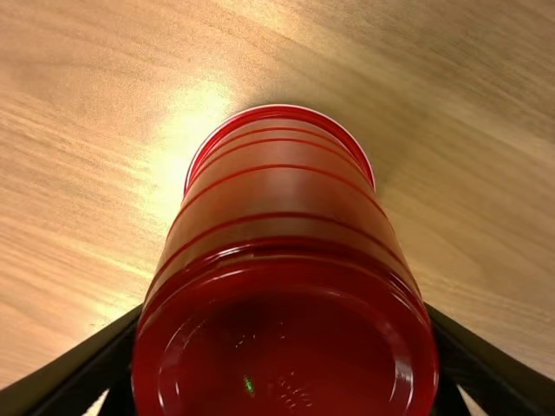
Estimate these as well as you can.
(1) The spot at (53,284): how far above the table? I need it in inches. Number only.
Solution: 0.0
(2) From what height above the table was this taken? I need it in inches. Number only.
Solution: 7.0
